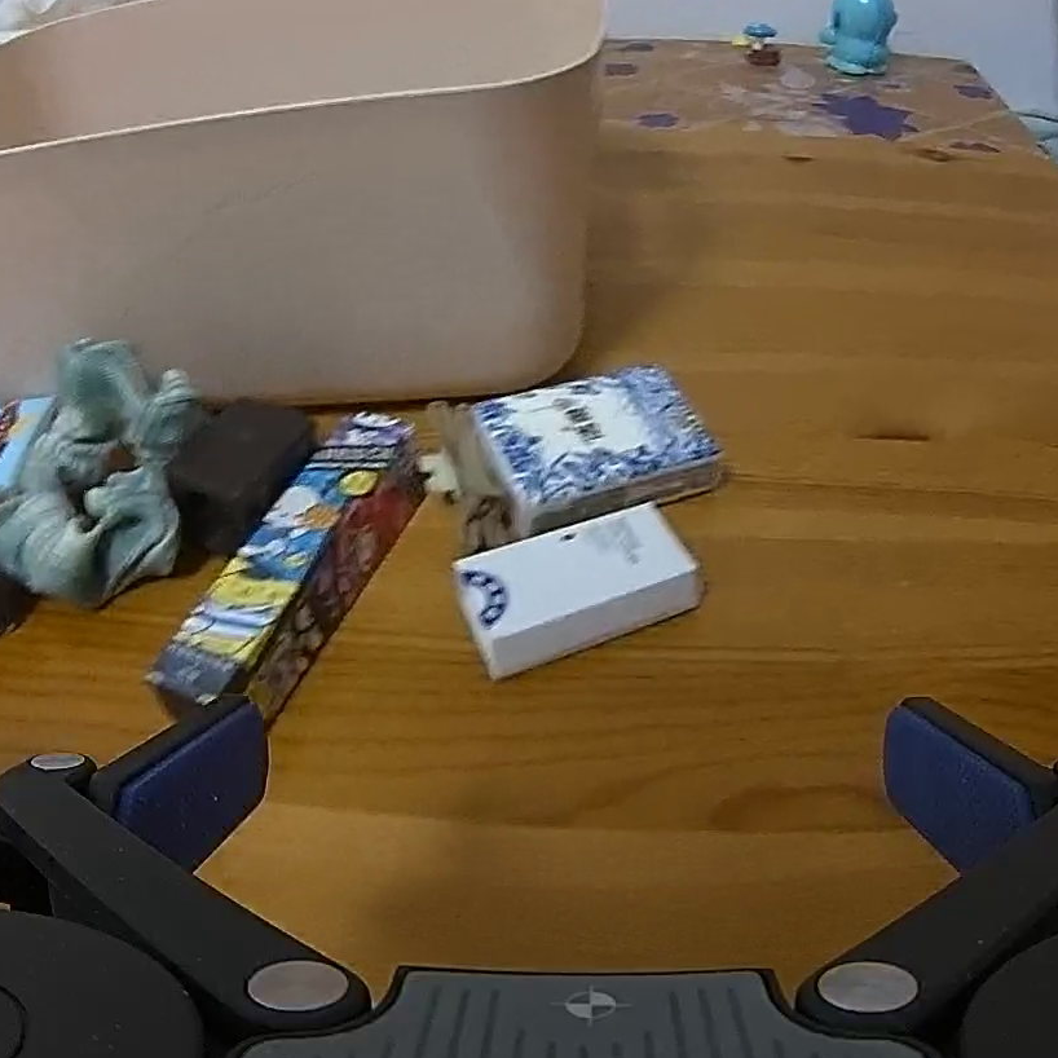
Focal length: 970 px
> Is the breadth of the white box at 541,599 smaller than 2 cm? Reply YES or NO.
NO
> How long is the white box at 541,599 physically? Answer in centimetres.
6.1 cm
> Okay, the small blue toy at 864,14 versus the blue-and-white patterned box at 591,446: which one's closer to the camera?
the blue-and-white patterned box
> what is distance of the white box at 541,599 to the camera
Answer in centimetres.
25.0 cm
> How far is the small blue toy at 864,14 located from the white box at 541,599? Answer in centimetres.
51.9 cm
